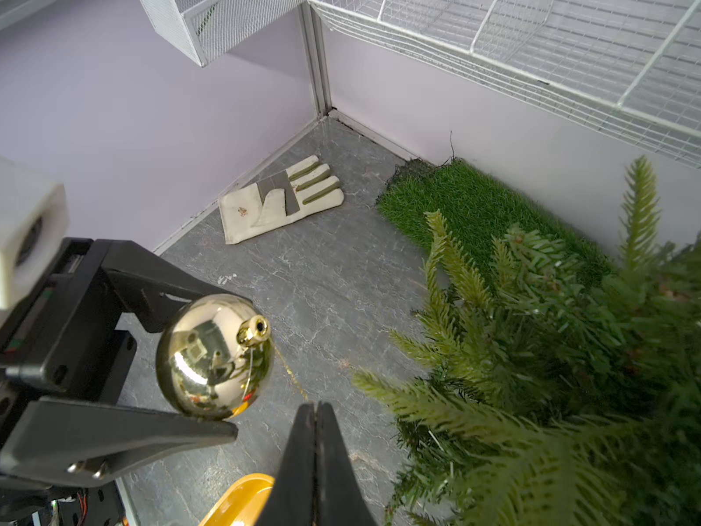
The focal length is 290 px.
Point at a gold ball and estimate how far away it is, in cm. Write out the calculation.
Pixel: (217, 346)
Opposite edges: (162, 334), (265, 377)
Size in pixels = √((265 - 162)² + (377 - 334)²) = 112 px
Actual size ≈ 5.3 cm
Depth = focal length · actual size / size in pixels = 290 · 5.3 / 112 = 13.7 cm
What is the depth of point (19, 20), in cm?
34.9
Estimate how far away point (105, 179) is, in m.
0.514
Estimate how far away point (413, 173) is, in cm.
56.4
